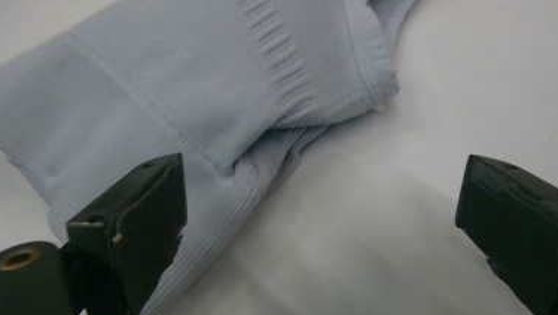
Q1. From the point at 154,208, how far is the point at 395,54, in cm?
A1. 18.0 centimetres

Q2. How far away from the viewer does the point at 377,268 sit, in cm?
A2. 12.3 centimetres

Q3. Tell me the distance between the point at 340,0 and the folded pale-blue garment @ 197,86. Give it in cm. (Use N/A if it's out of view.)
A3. 8.6 centimetres

